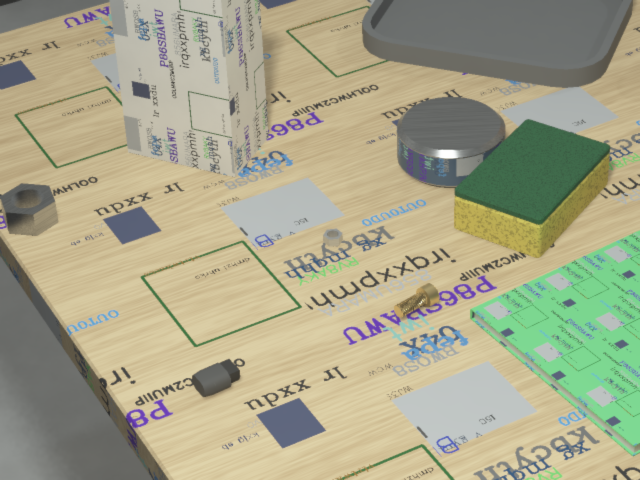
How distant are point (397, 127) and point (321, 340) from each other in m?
0.229

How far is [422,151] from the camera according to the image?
1.352m

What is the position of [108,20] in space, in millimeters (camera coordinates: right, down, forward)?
(-192, -199, 1596)

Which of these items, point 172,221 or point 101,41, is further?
point 101,41

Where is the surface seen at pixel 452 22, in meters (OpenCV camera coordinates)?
(0.118, -0.193, 1.565)

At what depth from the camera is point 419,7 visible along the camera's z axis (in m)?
1.588

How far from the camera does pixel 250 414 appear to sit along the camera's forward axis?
3.835 feet

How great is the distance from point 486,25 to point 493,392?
0.481 meters

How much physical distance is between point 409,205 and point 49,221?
275 mm

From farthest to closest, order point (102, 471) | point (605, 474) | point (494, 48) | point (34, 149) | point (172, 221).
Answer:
1. point (102, 471)
2. point (494, 48)
3. point (34, 149)
4. point (172, 221)
5. point (605, 474)

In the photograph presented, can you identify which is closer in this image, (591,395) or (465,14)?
(591,395)

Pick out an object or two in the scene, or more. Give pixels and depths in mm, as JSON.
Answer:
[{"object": "nut", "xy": [29, 209], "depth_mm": 1330}, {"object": "sponge", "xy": [531, 187], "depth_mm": 1300}]

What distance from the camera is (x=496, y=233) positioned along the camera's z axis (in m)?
1.300

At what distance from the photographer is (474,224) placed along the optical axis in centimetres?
130.8

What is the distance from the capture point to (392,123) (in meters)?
1.443

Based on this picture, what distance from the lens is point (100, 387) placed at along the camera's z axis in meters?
1.211

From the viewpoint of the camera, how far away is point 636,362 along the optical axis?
3.878 ft

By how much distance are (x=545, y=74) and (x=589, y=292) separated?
0.290 m
